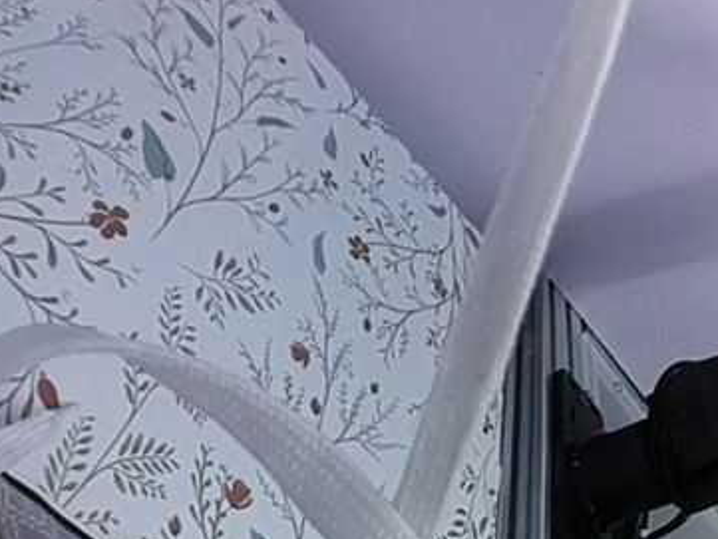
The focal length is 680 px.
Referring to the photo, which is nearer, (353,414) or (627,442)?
(353,414)

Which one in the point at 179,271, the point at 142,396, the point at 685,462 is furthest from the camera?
the point at 685,462

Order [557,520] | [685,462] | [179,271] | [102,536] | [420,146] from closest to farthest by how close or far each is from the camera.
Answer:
[102,536], [179,271], [685,462], [557,520], [420,146]

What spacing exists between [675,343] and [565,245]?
0.552 ft

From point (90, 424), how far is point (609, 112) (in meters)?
0.44

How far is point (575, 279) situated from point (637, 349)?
0.368ft

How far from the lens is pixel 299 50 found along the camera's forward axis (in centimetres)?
44.3

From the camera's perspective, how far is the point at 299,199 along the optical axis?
36.2 cm

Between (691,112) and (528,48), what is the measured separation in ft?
0.46

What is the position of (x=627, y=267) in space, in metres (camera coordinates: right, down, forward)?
(0.242, -0.004, 0.580)

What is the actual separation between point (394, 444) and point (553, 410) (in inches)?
7.67

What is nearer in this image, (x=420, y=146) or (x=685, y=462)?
(x=685, y=462)

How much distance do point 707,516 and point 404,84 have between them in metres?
0.58

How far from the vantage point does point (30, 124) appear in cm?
24.5

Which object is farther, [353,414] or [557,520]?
[557,520]

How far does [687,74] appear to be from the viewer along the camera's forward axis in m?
0.47

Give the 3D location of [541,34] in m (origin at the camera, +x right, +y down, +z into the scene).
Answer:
(0.131, -0.177, 0.473)

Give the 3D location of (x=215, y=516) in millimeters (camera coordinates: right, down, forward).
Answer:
(-52, 85, 226)

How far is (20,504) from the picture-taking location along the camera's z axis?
0.465 feet

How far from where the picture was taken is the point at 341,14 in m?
0.49

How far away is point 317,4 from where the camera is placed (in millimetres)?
486

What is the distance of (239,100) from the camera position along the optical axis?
0.36m

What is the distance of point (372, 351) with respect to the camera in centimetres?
34.7
